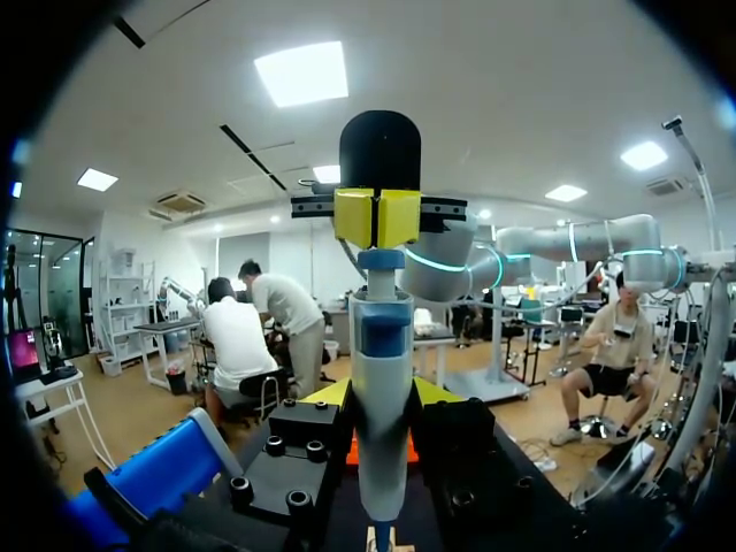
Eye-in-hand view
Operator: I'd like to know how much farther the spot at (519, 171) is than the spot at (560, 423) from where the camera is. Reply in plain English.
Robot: It's 4.4 ft deeper.
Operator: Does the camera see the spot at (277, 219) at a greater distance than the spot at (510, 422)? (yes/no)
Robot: Yes
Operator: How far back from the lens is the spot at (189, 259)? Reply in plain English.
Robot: That's 14.3 ft.
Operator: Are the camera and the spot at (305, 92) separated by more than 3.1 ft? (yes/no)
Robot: Yes
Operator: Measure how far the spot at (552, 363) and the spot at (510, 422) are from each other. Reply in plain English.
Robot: ~5.8 ft
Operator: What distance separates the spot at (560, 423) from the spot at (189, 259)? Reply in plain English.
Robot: My estimate is 22.5 ft.
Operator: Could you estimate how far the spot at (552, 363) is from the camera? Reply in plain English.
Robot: Looks like 8.9 ft.
